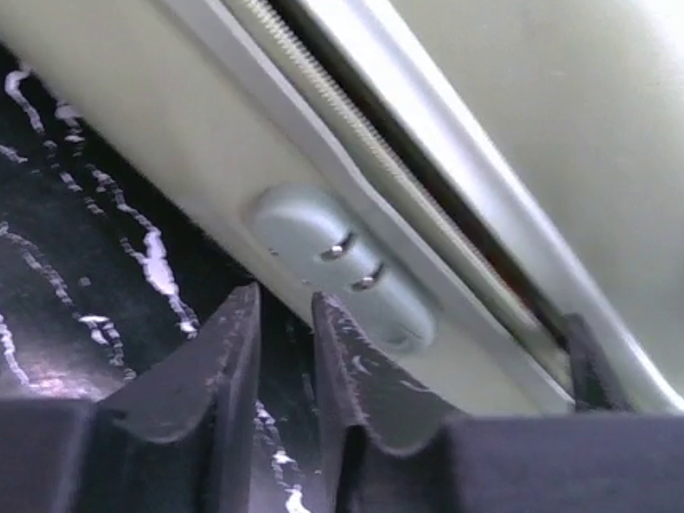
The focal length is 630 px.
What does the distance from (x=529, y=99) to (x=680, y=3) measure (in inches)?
1.62

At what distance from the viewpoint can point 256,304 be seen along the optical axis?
13.8cm

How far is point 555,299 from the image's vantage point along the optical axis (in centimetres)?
22.3

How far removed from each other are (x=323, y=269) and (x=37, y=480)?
200 millimetres

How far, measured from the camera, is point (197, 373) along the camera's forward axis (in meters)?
0.091

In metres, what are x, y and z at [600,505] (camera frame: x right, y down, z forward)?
(0.013, 0.013, 0.033)

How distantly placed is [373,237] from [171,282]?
0.087 meters

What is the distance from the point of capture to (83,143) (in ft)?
0.779

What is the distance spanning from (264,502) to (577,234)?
161mm

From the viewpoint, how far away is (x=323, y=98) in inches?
7.01

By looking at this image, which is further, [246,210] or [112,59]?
[246,210]

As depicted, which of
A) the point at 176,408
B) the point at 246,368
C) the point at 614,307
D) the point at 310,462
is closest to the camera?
the point at 176,408

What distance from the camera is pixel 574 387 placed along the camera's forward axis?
0.184 metres

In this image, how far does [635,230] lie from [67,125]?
0.675 ft

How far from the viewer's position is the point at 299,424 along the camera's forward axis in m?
0.285

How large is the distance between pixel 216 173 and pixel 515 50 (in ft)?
0.368

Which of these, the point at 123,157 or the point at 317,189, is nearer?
the point at 317,189

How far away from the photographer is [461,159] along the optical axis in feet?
0.617

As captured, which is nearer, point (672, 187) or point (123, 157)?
point (672, 187)

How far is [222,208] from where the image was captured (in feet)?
0.787

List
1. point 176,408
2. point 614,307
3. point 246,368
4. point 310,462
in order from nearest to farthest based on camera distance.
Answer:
1. point 176,408
2. point 246,368
3. point 614,307
4. point 310,462

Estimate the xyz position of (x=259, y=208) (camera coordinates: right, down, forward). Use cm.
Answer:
(-3.0, -1.7, 22.3)

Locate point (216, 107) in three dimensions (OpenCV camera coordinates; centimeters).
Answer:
(-4.1, -4.8, 19.9)
